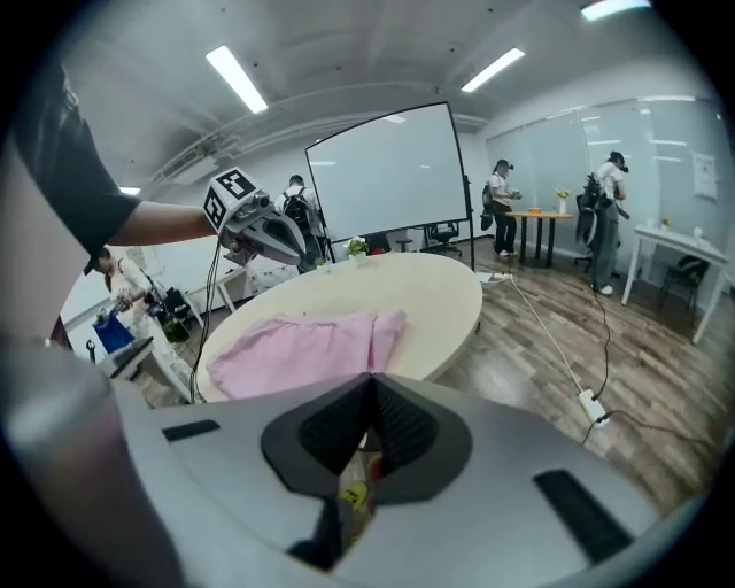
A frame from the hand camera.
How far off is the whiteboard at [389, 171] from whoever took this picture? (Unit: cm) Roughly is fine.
About 114 centimeters

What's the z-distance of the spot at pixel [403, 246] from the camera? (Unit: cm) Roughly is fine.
About 187 centimeters

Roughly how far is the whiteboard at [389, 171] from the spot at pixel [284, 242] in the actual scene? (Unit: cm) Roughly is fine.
About 123 centimeters

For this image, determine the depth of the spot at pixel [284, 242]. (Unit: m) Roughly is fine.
About 0.25 meters

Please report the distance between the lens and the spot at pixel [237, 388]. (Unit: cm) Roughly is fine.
About 23 centimeters

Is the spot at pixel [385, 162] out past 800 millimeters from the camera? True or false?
True

